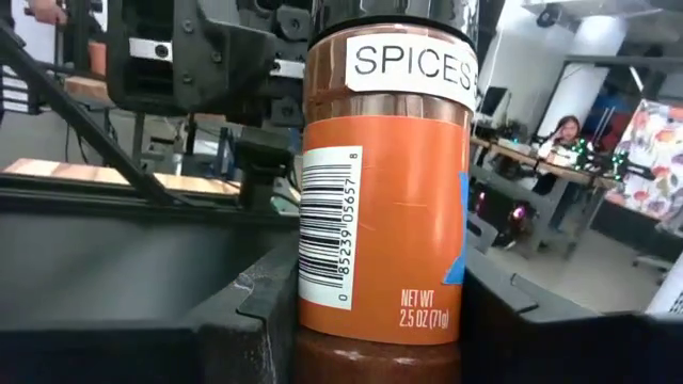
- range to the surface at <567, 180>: 115 inches
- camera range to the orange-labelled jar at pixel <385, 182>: 3 inches
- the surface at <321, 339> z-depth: 3 inches
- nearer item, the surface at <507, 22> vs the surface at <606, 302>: the surface at <606, 302>
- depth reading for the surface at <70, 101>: 16 inches
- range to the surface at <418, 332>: 3 inches
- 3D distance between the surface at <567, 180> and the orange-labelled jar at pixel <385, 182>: 135 inches
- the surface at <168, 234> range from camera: 18 inches
